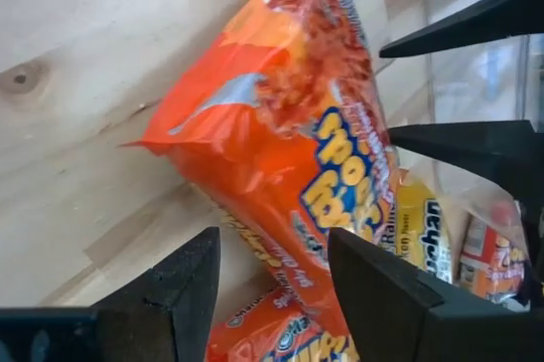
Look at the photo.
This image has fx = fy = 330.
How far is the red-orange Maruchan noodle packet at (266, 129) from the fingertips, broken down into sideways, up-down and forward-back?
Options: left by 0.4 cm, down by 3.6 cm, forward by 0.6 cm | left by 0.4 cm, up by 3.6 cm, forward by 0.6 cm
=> left by 0.4 cm, up by 3.6 cm, forward by 0.6 cm
